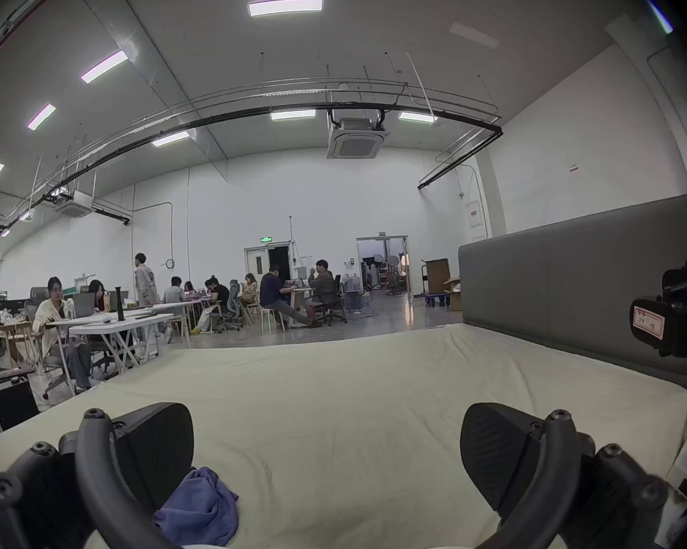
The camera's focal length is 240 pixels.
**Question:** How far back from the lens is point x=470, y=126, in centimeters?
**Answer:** 597.2 cm

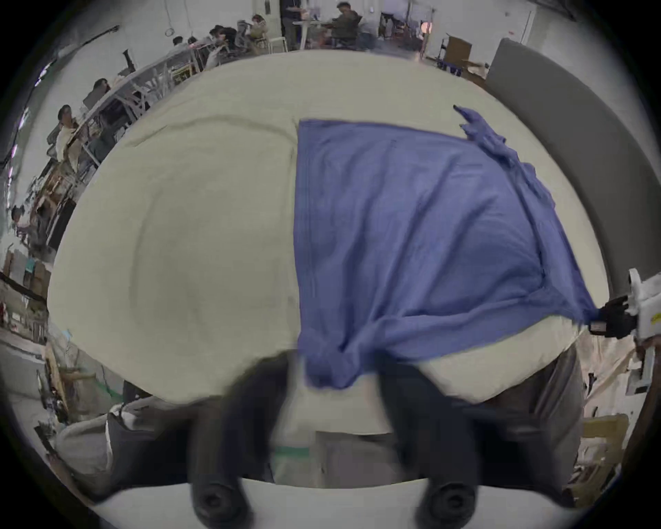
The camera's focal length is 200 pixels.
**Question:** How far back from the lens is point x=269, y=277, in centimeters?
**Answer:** 21.3 cm

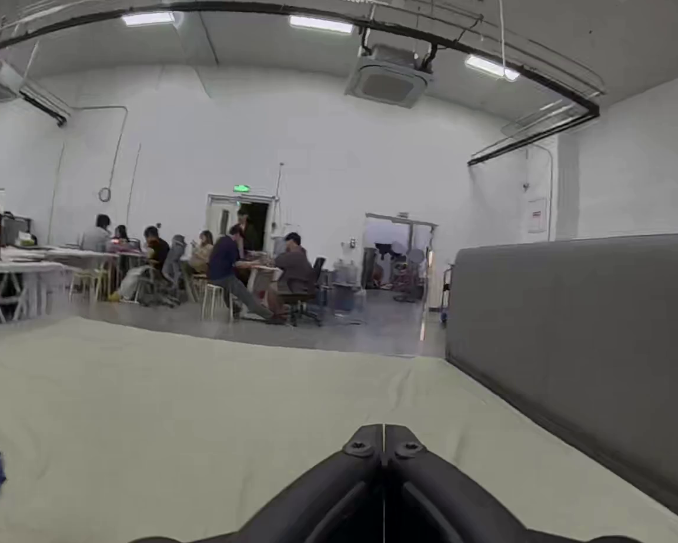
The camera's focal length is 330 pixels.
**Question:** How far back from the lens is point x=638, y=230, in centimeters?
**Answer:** 474.5 cm

